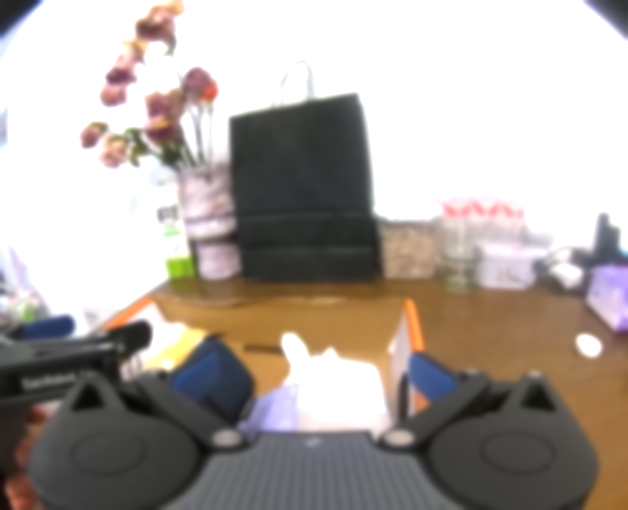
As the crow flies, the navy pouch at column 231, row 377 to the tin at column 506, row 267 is 45 centimetres.
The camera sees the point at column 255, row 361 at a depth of 33 centimetres.
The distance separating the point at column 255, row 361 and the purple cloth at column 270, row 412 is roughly 10 centimetres.
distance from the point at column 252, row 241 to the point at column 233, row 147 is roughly 19 centimetres
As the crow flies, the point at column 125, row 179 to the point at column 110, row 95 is 35 centimetres.
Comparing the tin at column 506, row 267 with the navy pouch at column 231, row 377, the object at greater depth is the tin.
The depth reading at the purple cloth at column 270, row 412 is 23 centimetres.
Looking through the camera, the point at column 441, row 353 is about 30 centimetres away.
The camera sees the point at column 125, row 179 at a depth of 70 centimetres.
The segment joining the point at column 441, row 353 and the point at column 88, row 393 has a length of 32 centimetres.
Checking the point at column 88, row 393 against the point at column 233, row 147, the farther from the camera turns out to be the point at column 233, row 147.
